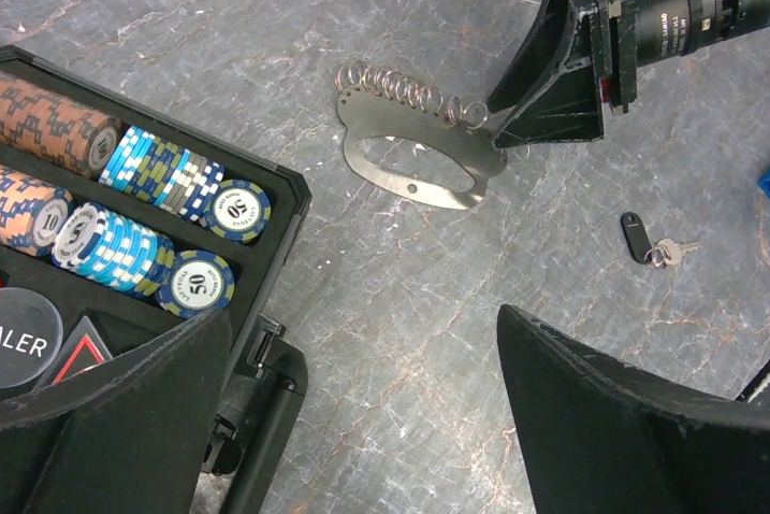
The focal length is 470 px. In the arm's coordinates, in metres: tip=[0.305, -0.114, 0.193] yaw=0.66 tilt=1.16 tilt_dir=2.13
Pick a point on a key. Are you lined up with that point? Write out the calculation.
Key: at (673, 250)
Where the gripper would land if lowered straight down: (309, 352)
Offset right in the picture ≈ 0.328 m
Offset up in the picture ≈ 0.091 m
Picture right, in the arm's axes = (cos(yaw), sin(yaw)) = (cos(0.66), sin(0.66)) = (0.790, 0.613)
Picture up, in the arm's axes = (-sin(yaw), cos(yaw)) = (-0.613, 0.790)
Move = offset right × picture right + offset up × picture up = 0.328 × (0.790, 0.613) + 0.091 × (-0.613, 0.790) = (0.203, 0.273) m
Goal = tip + move = (0.305, -0.114) + (0.203, 0.273) = (0.508, 0.159) m
Distance to move = √(0.203² + 0.273²) = 0.340 m
Lined up (within 0.02 m)? 0.340 ≥ 0.02, so no
